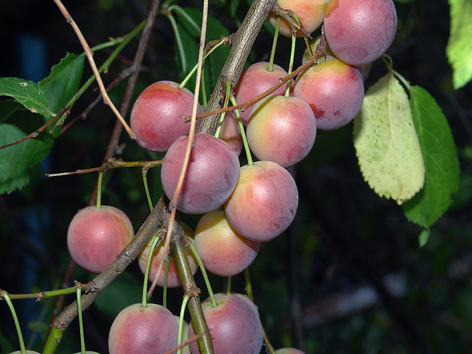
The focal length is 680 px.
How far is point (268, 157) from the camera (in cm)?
23.2
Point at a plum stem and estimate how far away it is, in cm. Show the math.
Position in the image: (148, 265)
Edge pixels: (141, 306), (157, 229)
Span in the image = sqrt((157 - 141)**2 + (306 - 229)**2) = 79 px
True span ~ 2.6 cm
Distance = focal length * true span / span in the image = 680 * 2.6 / 79 = 22.4 cm
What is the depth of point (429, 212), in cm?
30.8
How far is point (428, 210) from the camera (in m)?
0.31
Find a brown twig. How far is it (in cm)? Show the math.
Position in the image: (110, 166)
Edge pixels: (45, 174), (161, 160)
Span in the image = sqrt((161 - 45)**2 + (174 - 160)**2) = 117 px
True span ~ 4.0 cm
Distance = focal length * true span / span in the image = 680 * 4.0 / 117 = 23.2 cm
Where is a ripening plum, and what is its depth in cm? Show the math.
Position in the image: (200, 173)
Edge pixels: (177, 208), (224, 141)
Span in the image = sqrt((224 - 177)**2 + (208 - 141)**2) = 82 px
True span ~ 2.5 cm
Distance = focal length * true span / span in the image = 680 * 2.5 / 82 = 20.7 cm
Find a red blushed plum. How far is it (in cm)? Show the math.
Position in the image: (262, 201)
Edge pixels: (249, 238), (276, 163)
Span in the image = sqrt((276 - 249)**2 + (238 - 163)**2) = 80 px
True span ~ 2.6 cm
Distance = focal length * true span / span in the image = 680 * 2.6 / 80 = 22.1 cm
